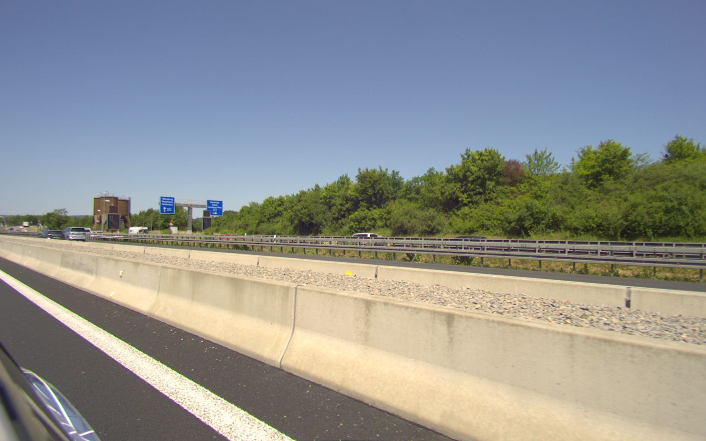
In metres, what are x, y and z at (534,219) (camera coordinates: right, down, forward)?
(19.81, 0.04, 38.92)

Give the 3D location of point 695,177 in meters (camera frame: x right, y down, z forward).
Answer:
(31.21, -3.62, 32.92)

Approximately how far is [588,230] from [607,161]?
860 cm

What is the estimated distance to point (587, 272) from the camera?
51.2 feet

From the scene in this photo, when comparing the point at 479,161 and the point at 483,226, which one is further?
the point at 479,161

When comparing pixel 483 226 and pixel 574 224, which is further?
pixel 483 226

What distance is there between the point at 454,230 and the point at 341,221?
2430cm

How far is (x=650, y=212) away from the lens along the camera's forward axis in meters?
32.1

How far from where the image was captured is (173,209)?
256 feet

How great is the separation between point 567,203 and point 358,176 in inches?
1378

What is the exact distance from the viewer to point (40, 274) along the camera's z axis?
11767 mm

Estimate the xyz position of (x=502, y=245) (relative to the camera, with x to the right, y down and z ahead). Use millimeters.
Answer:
(7380, 1224, 17481)

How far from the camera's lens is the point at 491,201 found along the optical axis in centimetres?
4645

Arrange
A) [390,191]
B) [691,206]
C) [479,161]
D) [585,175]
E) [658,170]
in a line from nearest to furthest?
[691,206]
[658,170]
[585,175]
[479,161]
[390,191]

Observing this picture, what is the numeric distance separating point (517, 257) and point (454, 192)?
3360cm

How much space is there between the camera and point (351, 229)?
205 feet

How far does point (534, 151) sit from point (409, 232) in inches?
743

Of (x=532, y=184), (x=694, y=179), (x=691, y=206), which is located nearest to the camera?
(x=691, y=206)

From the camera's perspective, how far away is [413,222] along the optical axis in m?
52.0

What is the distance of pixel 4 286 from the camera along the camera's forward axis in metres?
9.51

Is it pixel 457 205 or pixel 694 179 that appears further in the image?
pixel 457 205

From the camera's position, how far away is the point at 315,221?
70097mm

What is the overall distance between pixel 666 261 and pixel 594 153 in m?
36.0
